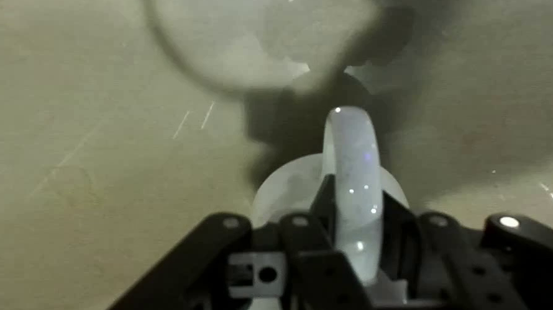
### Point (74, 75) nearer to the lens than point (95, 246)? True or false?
True

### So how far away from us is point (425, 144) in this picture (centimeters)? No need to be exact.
About 24 centimeters

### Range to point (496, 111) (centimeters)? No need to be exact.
About 23 centimeters

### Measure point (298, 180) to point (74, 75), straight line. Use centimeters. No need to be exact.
About 13 centimeters

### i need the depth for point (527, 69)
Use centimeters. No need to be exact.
About 22 centimeters

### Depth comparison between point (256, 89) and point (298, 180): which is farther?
Point (256, 89)

